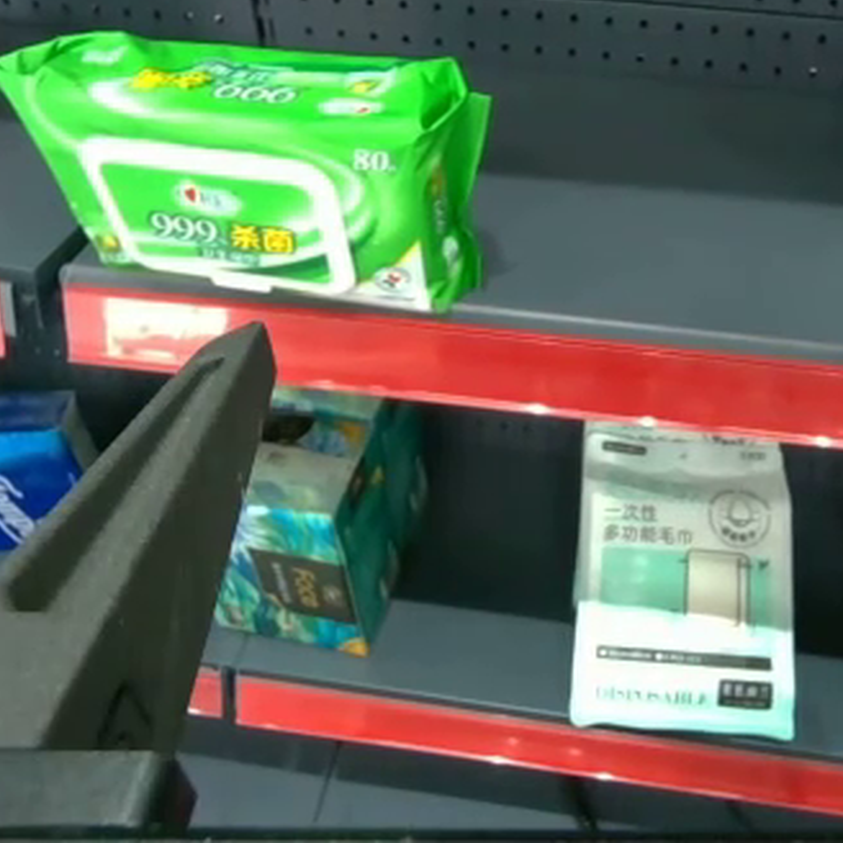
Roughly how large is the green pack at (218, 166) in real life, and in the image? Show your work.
Physical size ≈ 17.3 cm
Edge pixels: (43, 153), (471, 187)
Apparent size = √((471 - 43)² + (187 - 153)²) = 429 px
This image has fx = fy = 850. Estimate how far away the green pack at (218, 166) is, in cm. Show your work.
Distance from the camera = focal length × physical size / apparent size = 850 × 17.3 / 429 = 34.3 cm
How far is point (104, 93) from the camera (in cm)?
32.2
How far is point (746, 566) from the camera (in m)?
0.648
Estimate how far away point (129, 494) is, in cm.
9.5
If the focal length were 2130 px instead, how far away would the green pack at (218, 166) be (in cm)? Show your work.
Distance from the camera = focal length × physical size / apparent size = 2130 × 17.3 / 429 = 85.9 cm
